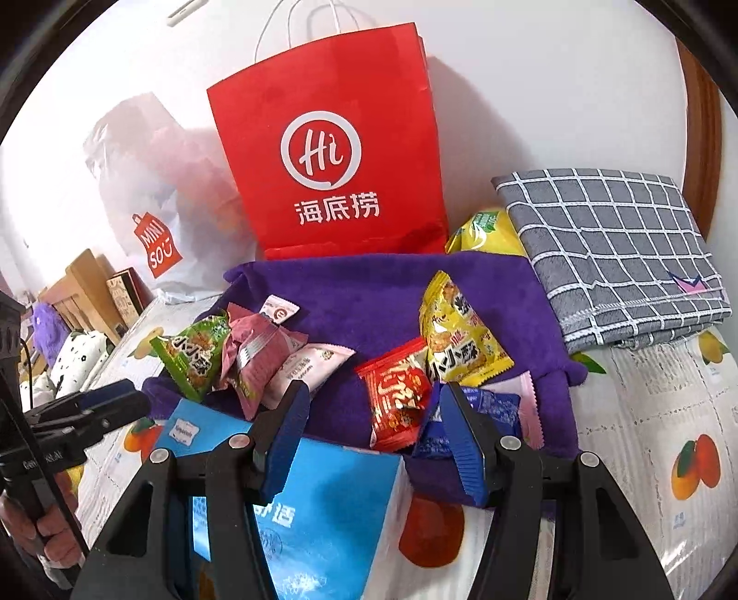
Q: Which sits closer to the camera, the spot at (467, 442) or the folded grey checked cloth @ (613, 249), in this frame?
A: The spot at (467, 442).
Q: Estimate the distance from the camera to the spot at (291, 389). A rough figure will do. Write numbers in words.
A: Eleven centimetres.
Q: Ranking the spot at (392, 227) and the spot at (298, 493) by distance from the camera, which comes out farther?
A: The spot at (392, 227).
